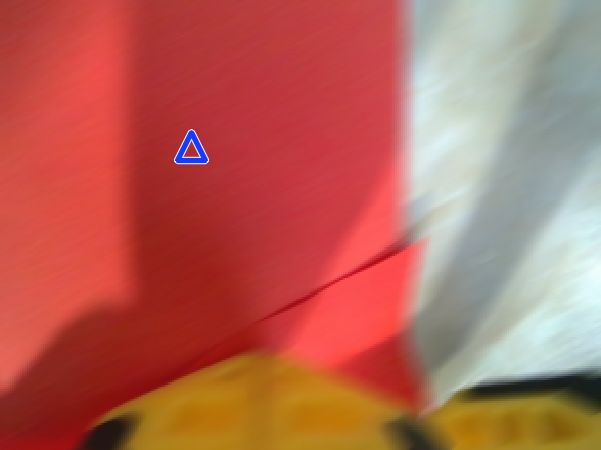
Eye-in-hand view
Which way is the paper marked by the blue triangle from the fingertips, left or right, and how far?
Left 1.1 centimeters

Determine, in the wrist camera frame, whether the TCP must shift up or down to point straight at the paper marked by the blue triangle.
Up

